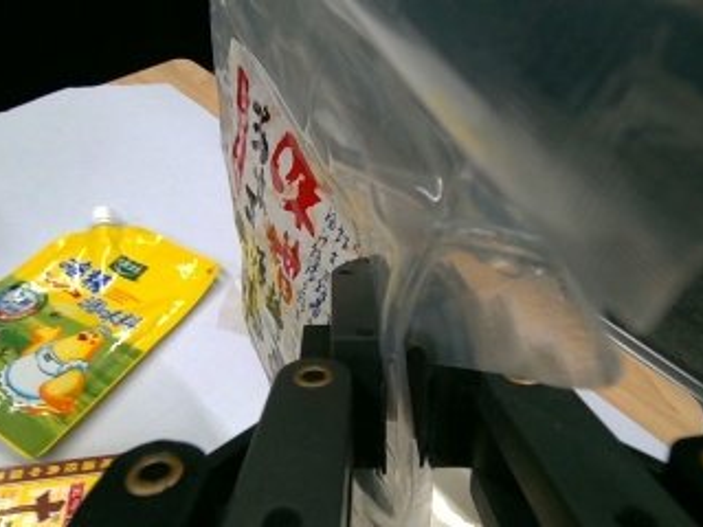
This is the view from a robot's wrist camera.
Q1. ok so the yellow spouted pouch @ (47, 323) and the point at (1, 146), which one is further away from the camera in this shot
Answer in a sentence.
A1. The point at (1, 146) sits farther back.

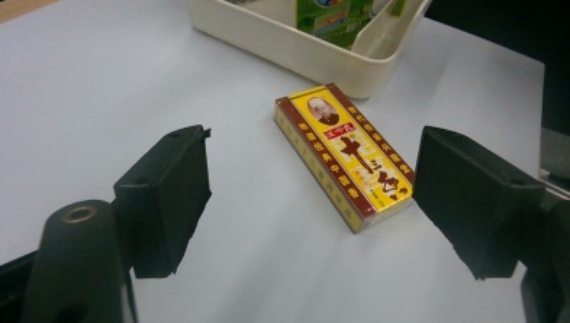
Q2. ok so the point at (544, 233) and the yellow box @ (345, 154), which one is further away from the camera in this shot
Answer in a sentence.
A2. The yellow box @ (345, 154) sits farther back.

